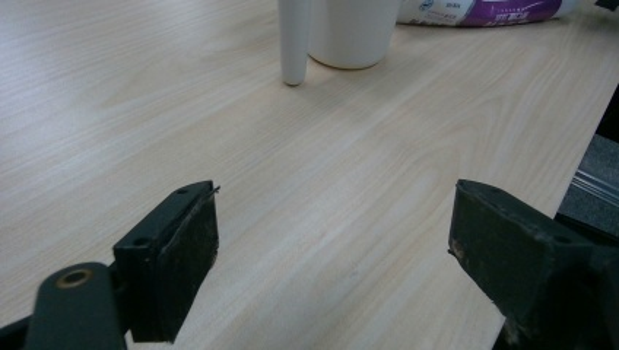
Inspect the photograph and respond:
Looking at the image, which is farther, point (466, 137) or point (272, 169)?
point (466, 137)

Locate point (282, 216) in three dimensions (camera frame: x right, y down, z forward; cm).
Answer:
(-1.4, 2.0, 15.8)

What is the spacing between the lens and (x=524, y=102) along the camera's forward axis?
23.5 cm

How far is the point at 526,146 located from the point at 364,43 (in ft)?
0.423

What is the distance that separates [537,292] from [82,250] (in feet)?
0.545

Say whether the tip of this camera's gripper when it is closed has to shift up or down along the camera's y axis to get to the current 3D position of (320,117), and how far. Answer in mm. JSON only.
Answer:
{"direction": "up", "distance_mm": 45}

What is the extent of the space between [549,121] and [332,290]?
20.2 centimetres

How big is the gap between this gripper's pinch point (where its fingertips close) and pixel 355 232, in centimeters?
4.8

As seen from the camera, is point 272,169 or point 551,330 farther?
point 272,169

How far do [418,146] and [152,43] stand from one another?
219 millimetres

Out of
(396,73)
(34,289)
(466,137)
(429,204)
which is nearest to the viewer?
(34,289)

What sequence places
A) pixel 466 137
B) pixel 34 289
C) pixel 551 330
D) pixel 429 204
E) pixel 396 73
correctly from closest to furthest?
pixel 551 330 → pixel 34 289 → pixel 429 204 → pixel 466 137 → pixel 396 73

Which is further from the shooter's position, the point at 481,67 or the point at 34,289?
the point at 481,67

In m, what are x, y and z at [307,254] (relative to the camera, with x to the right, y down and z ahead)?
(-0.001, 0.036, 0.146)

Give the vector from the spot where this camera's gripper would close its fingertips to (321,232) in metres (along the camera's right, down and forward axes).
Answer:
(-0.004, 0.020, 0.040)

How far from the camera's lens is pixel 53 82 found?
0.694 feet

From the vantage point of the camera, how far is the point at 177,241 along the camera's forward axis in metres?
0.072

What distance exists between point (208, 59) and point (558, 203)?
9.86 inches

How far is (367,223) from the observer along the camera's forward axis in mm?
159

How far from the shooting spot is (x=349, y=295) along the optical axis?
135mm

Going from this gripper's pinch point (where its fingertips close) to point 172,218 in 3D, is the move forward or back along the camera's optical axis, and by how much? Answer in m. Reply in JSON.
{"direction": "back", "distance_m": 0.038}

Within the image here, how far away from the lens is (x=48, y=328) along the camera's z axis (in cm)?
4.9

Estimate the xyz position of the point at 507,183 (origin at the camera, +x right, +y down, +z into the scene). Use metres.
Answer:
(0.115, 0.004, 0.183)

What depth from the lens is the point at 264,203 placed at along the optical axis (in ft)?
0.532

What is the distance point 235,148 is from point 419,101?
0.440 ft

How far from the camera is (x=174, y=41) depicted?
0.255 metres

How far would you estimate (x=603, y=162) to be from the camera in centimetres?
103.7
